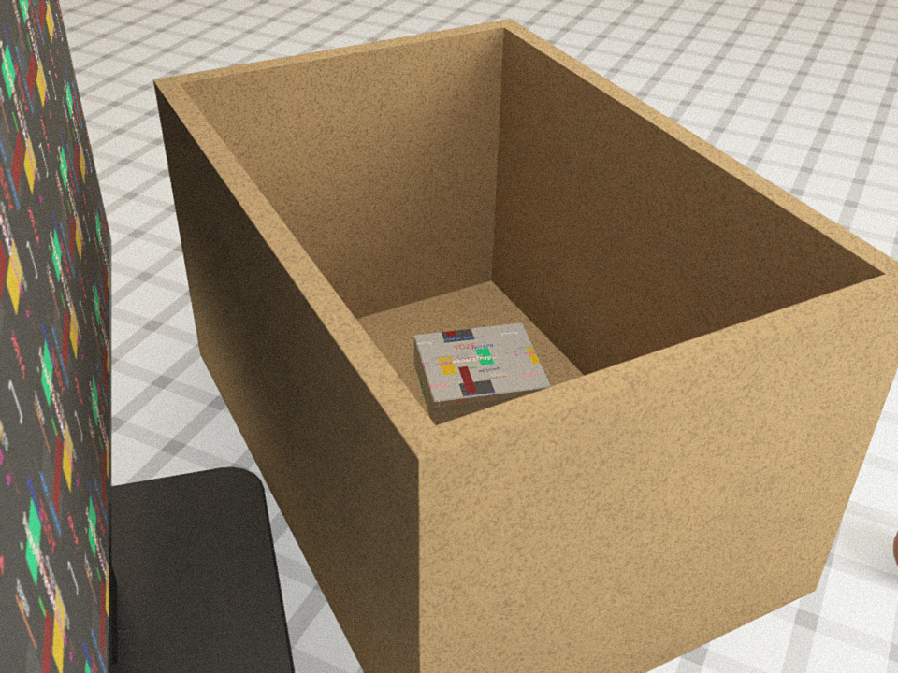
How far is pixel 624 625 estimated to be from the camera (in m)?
0.501

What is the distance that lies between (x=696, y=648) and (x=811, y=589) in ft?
0.277

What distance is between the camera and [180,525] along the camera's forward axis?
608 mm

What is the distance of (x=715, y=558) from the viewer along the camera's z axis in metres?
0.507

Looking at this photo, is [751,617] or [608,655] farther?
[751,617]

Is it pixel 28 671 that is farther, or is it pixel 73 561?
pixel 73 561

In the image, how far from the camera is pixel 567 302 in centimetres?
73.4

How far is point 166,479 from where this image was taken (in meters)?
0.639

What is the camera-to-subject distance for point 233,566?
58.3 cm

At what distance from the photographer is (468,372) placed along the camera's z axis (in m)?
0.698

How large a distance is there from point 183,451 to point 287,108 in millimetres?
241

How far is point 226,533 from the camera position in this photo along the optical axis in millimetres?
604

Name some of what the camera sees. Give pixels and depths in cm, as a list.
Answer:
- box (475,369): 70.0 cm

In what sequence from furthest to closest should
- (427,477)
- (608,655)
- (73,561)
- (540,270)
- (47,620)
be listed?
(540,270) > (608,655) > (73,561) > (427,477) > (47,620)

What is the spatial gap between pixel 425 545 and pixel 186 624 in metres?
0.226

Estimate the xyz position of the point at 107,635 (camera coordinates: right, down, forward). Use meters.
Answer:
(-0.153, 0.134, 0.446)

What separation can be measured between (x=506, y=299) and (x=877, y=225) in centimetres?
37.6

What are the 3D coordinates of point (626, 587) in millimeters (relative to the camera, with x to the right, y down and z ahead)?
(85, 121, 480)
